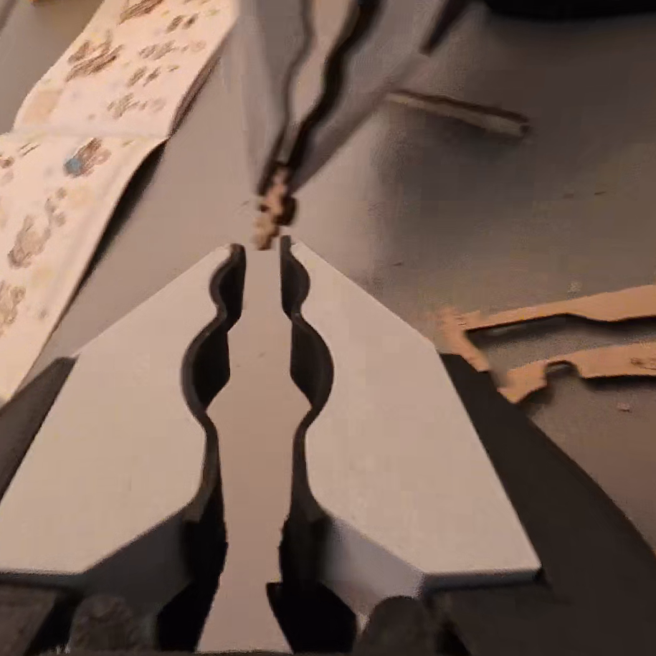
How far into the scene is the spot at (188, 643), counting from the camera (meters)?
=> about 0.173 meters
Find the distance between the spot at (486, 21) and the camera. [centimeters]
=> about 24.8 centimeters
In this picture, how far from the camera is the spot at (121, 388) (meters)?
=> about 0.087 meters
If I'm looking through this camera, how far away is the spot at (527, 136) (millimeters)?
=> about 214 millimeters
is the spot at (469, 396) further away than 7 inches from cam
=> no
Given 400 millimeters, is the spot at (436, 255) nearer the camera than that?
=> yes
